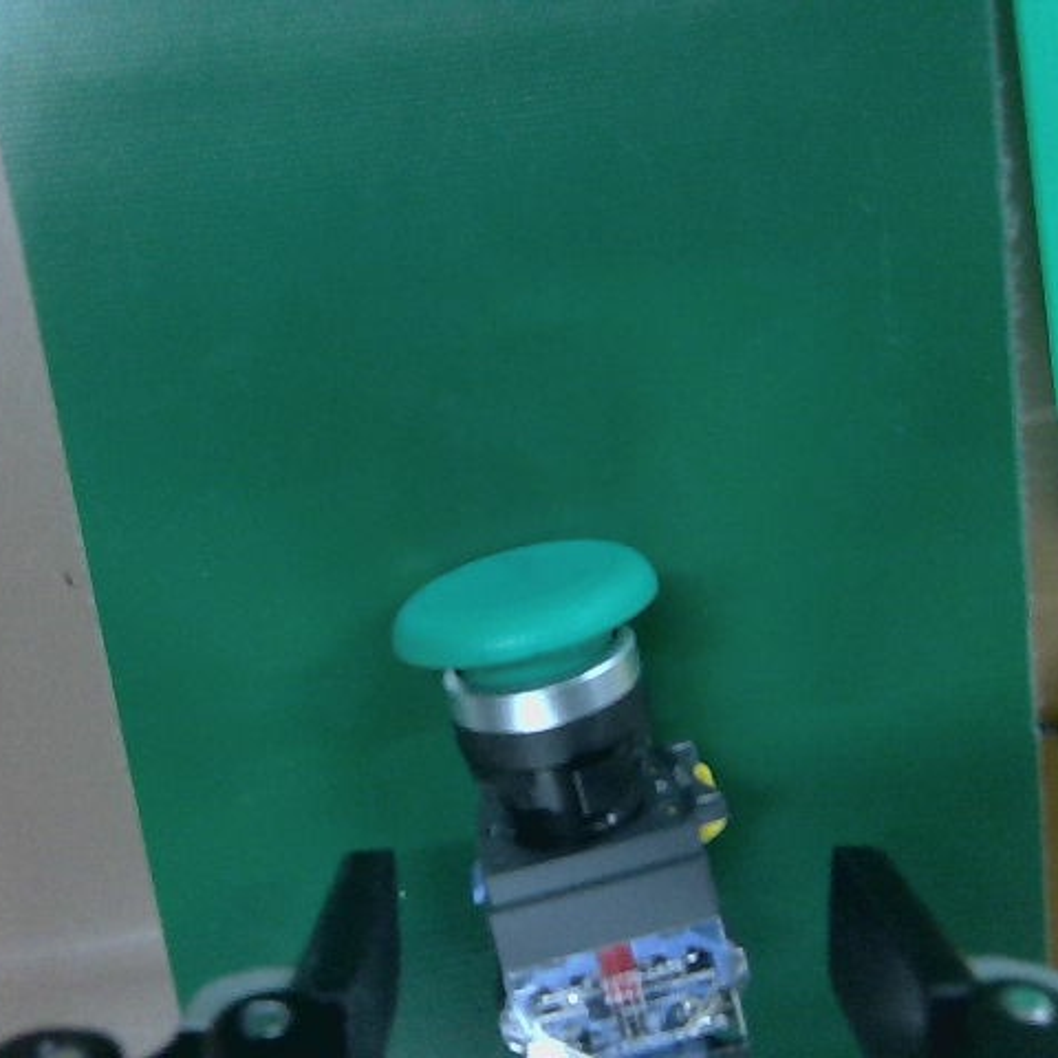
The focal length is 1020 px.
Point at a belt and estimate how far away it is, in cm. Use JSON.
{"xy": [490, 265], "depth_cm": 15.3}
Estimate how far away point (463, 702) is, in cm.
13.9
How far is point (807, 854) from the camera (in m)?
0.17
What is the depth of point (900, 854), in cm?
17.3
